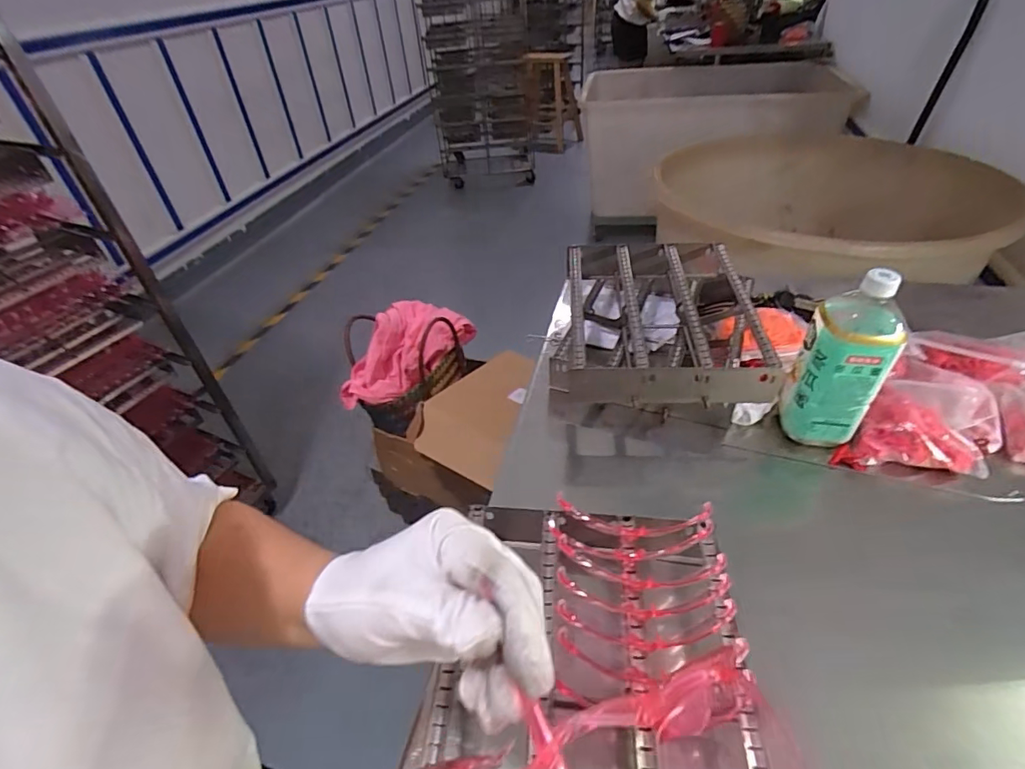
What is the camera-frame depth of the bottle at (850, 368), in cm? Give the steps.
Edges: (884, 267), (813, 446)
True span parallel to the image plane: about 22.4 cm
Span in the image = sqrt((884 - 813)^2 + (446 - 267)^2) = 193 px
Focal length: about 500 px
Distance = focal length * true span / span in the image = 500 * 22.4 / 193 = 58.0 cm
